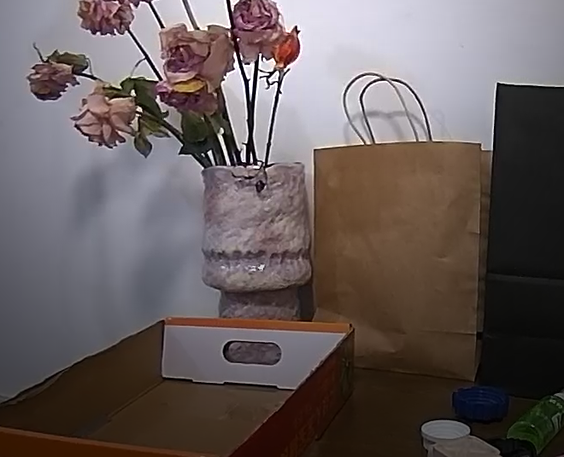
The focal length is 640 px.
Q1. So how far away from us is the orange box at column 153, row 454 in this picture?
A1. approximately 35.0 centimetres

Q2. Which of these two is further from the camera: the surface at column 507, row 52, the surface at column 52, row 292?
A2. the surface at column 52, row 292

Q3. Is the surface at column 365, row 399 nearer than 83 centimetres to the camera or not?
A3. yes

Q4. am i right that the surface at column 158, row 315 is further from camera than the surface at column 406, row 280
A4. yes

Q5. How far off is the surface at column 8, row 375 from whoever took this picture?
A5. approximately 113.4 centimetres

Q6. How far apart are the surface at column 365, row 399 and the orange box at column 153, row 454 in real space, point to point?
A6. approximately 31.2 centimetres

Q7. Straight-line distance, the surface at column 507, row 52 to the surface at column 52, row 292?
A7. approximately 80.1 centimetres

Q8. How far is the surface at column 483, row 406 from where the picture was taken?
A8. approximately 53.4 centimetres

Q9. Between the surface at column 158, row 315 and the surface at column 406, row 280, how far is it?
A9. approximately 42.0 centimetres

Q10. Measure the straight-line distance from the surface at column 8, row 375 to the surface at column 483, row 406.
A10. approximately 94.2 centimetres

